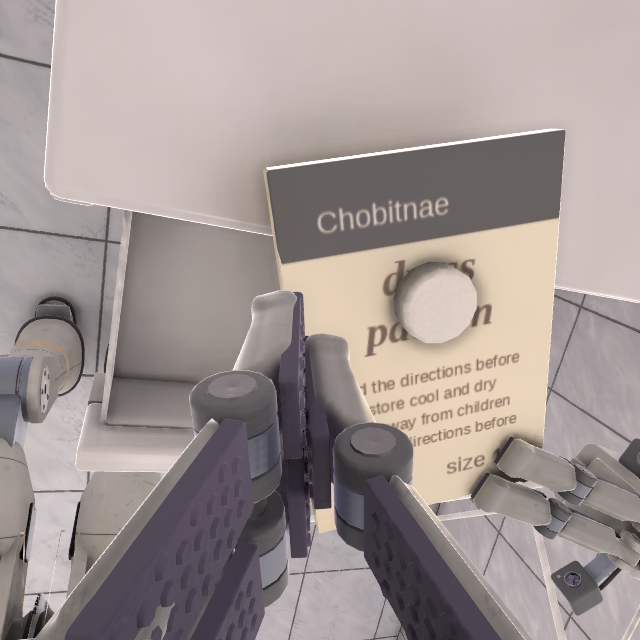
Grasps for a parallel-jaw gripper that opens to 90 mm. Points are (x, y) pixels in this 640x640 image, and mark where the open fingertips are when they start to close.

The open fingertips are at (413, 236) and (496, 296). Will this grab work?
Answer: No

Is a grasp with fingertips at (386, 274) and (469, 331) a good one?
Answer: Yes

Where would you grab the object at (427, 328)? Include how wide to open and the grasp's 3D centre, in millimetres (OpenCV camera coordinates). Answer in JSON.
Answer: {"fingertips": [[392, 347], [472, 248]], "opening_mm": 60, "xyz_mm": [54, -10, 248]}

